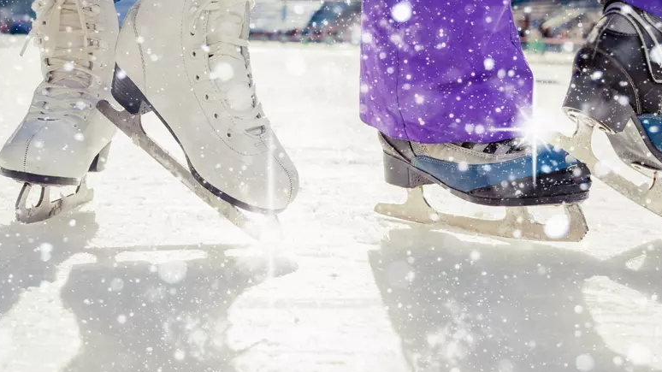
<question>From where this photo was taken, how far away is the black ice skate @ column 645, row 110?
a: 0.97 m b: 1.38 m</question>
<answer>b</answer>
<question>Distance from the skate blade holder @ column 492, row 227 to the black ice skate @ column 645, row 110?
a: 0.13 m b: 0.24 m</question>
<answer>b</answer>
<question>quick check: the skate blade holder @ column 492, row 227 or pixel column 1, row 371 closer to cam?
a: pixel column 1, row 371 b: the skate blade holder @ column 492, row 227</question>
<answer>a</answer>
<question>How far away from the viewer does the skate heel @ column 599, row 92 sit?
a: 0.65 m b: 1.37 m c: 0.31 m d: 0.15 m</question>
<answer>b</answer>
